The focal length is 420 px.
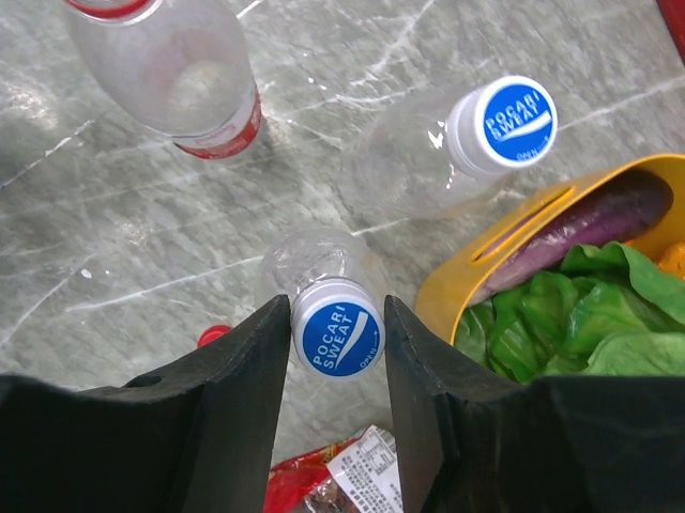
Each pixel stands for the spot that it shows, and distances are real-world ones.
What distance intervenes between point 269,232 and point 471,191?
197mm

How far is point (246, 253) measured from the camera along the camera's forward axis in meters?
0.332

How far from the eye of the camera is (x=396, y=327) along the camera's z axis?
0.112 m

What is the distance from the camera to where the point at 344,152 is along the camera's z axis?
334 mm

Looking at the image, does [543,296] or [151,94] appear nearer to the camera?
[151,94]

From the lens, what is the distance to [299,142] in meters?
0.329

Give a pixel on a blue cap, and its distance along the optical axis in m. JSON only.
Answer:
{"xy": [338, 342], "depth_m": 0.132}

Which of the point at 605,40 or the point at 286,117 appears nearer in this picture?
the point at 286,117

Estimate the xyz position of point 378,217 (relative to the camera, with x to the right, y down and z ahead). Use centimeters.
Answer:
(2.3, -3.0, 34.3)

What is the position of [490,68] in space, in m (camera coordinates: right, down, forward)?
(0.115, -0.153, 0.344)

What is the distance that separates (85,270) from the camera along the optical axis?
31.7cm

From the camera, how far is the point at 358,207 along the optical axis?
340 millimetres

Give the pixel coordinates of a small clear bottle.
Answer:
[310,257]

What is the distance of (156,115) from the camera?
17.5 centimetres

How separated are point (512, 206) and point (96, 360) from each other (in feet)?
1.177

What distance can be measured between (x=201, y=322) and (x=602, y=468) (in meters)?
0.334

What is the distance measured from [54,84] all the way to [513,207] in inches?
14.49

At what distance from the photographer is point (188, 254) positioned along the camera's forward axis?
0.326 meters

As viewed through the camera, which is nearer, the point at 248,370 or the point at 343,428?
the point at 248,370

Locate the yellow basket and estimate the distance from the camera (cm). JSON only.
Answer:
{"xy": [460, 289], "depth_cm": 25.8}
